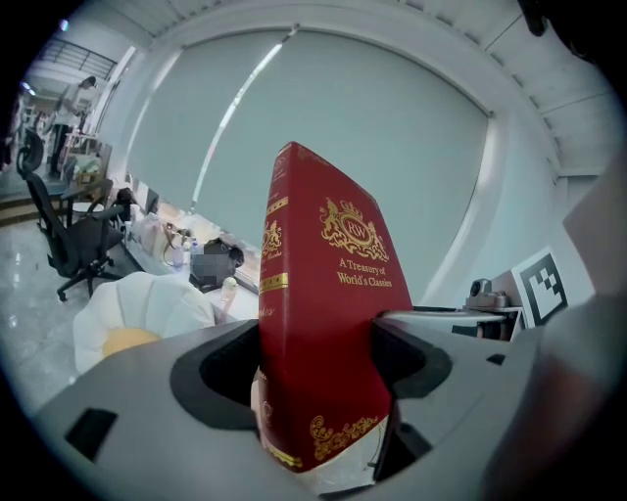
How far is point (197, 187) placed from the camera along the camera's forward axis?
87.5 cm

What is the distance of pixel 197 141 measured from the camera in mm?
808

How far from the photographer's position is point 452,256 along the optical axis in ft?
2.370

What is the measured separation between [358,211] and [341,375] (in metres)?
0.139

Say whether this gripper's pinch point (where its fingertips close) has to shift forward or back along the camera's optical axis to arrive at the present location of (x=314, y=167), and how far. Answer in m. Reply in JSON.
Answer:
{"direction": "forward", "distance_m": 0.022}

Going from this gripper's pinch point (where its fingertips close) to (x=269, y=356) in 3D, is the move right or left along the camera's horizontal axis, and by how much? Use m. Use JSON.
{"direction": "left", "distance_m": 0.032}

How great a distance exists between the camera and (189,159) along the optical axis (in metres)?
0.843

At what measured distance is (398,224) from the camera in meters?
0.764

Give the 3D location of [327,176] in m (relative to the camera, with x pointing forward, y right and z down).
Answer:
(0.138, 0.014, -0.070)

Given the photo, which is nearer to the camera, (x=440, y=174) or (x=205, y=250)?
(x=440, y=174)

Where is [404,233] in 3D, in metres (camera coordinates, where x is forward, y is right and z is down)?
(0.769, 0.516, -0.080)

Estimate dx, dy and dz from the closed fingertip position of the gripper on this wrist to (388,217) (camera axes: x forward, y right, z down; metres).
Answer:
(0.655, 0.407, -0.218)

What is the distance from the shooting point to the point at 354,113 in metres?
0.664

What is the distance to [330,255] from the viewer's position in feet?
0.346

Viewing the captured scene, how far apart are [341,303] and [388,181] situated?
84.2cm

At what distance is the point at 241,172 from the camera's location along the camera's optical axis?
818mm

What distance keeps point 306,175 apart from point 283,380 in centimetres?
14.4

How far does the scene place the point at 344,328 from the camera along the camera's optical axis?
91 millimetres

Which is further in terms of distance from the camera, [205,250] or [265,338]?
[205,250]

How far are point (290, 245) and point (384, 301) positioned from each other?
97 mm

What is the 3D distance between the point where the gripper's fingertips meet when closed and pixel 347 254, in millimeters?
51

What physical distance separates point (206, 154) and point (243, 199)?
0.497 m

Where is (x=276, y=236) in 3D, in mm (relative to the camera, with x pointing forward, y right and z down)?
(96, -24, -7)

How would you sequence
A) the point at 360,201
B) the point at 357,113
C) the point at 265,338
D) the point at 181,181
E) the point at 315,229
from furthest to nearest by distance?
the point at 181,181 → the point at 357,113 → the point at 360,201 → the point at 315,229 → the point at 265,338

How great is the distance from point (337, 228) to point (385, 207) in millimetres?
768

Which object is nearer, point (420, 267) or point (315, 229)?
point (315, 229)

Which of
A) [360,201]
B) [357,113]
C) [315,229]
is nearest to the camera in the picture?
[315,229]
